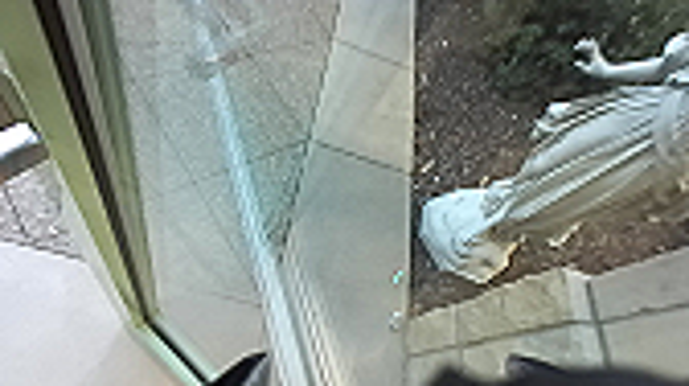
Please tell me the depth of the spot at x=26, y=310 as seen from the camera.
The distance from the camera to the spot at x=26, y=310 is 1.205 m.

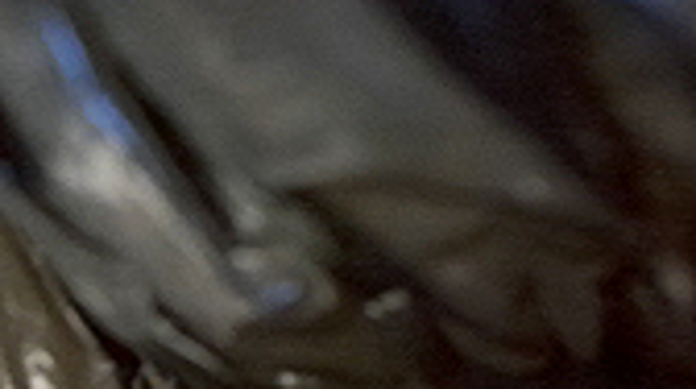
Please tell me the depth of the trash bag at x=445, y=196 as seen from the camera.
The distance from the camera to the trash bag at x=445, y=196 is 0.098 m.

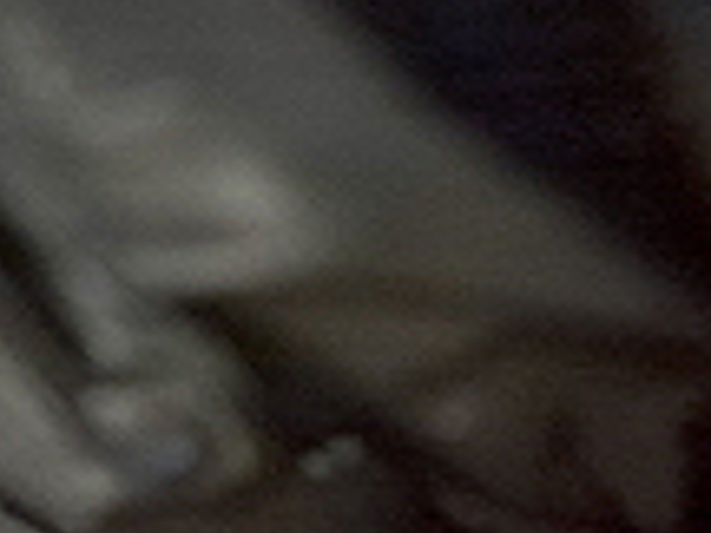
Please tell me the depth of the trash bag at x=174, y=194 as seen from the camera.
The distance from the camera to the trash bag at x=174, y=194 is 0.102 m.

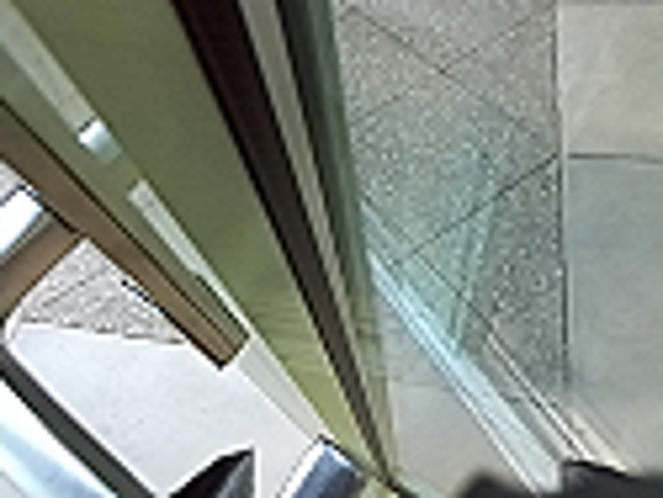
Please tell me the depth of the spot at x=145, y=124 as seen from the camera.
The distance from the camera to the spot at x=145, y=124 is 0.132 m.

